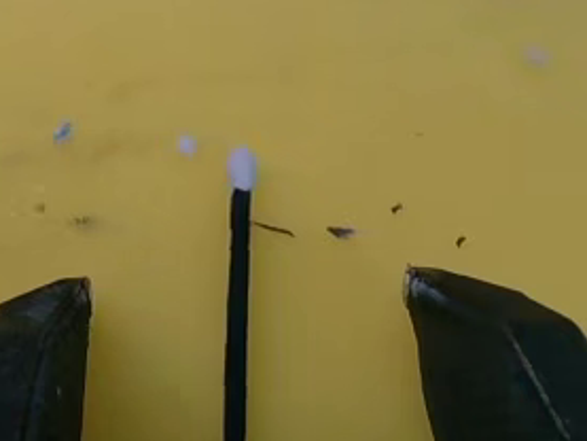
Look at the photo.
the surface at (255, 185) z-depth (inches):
4.9
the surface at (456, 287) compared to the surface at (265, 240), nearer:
surface at (456, 287)
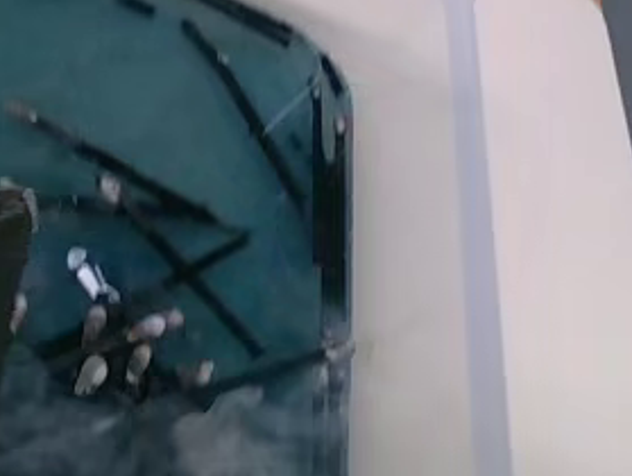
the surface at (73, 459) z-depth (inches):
6.6
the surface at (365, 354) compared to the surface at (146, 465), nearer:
surface at (146, 465)
